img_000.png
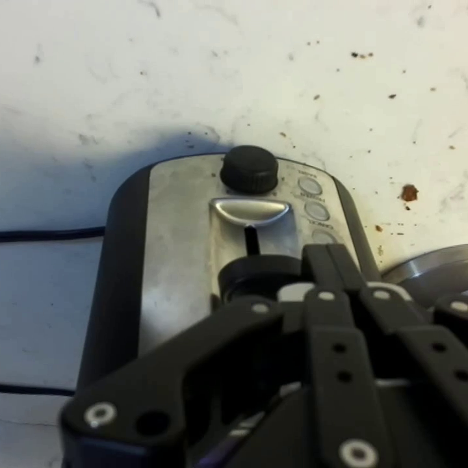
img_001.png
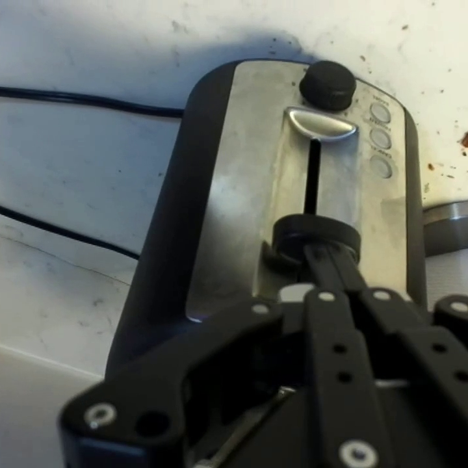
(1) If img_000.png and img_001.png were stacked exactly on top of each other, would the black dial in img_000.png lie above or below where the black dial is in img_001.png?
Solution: below
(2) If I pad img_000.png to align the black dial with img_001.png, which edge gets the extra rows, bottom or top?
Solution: bottom
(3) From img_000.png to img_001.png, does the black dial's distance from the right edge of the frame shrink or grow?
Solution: shrink
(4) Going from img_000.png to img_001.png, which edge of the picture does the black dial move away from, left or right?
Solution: left
